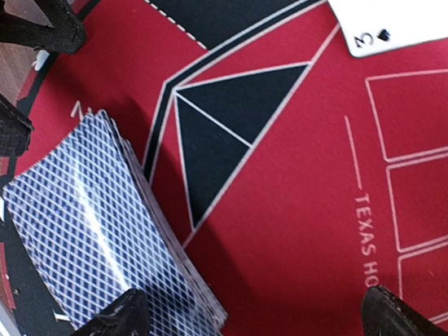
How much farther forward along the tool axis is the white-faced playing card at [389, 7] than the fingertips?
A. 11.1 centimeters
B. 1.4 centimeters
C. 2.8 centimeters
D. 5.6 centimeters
D
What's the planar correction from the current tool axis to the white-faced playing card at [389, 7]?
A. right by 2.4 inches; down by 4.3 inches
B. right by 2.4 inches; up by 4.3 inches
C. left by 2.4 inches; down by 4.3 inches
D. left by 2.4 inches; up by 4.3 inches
B
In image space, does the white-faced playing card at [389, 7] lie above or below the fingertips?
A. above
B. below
A
